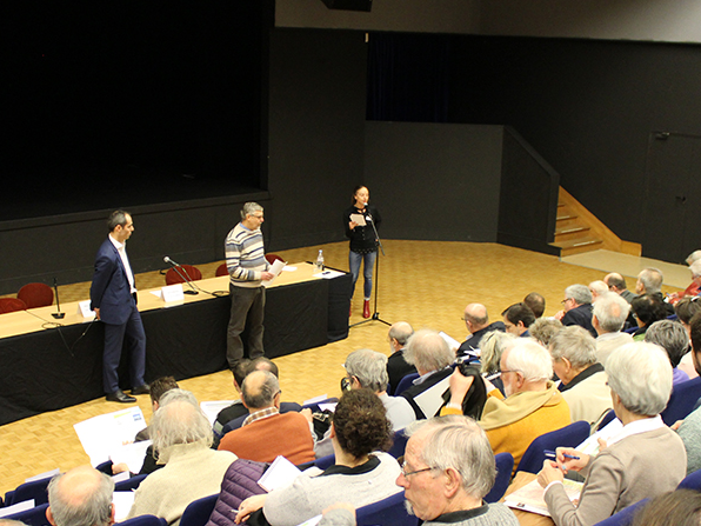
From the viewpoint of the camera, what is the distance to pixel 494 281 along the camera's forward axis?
11813mm

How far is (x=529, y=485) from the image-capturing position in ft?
10.3

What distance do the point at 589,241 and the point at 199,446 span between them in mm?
11196

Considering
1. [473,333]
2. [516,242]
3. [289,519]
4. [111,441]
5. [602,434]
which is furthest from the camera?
[516,242]

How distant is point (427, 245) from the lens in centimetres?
1399

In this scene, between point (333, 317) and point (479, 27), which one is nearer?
point (333, 317)

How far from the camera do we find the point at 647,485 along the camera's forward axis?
9.44 feet

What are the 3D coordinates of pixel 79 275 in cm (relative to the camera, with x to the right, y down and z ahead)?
(-327, 16, 1089)

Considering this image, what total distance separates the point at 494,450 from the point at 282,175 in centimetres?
911

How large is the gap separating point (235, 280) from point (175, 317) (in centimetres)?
62

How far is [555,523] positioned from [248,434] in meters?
1.59

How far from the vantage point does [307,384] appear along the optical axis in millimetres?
7982

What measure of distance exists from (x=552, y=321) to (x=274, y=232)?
7784mm

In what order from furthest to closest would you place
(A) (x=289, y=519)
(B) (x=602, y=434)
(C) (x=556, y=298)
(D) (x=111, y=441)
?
1. (C) (x=556, y=298)
2. (D) (x=111, y=441)
3. (B) (x=602, y=434)
4. (A) (x=289, y=519)

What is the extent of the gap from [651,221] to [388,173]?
3.95m

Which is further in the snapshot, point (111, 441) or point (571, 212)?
point (571, 212)

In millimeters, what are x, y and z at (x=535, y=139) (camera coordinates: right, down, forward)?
(2960, -1971, 14761)

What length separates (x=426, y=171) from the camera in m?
14.3

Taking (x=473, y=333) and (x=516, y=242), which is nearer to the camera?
(x=473, y=333)

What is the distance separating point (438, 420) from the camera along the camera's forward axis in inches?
101

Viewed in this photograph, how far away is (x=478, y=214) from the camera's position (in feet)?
47.1

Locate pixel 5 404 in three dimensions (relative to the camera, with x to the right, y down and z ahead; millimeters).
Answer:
(-2691, 1100, 6973)

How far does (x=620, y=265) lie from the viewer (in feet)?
42.9
